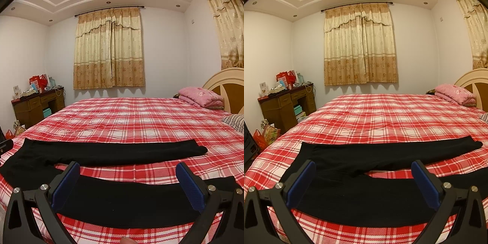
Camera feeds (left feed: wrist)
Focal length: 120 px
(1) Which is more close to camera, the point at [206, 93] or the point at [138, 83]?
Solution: The point at [206, 93]
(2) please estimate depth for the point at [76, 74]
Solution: 87.9 in
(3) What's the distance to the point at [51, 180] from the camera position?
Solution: 10.7 in
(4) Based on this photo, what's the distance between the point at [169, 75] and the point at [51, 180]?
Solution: 96.8 in
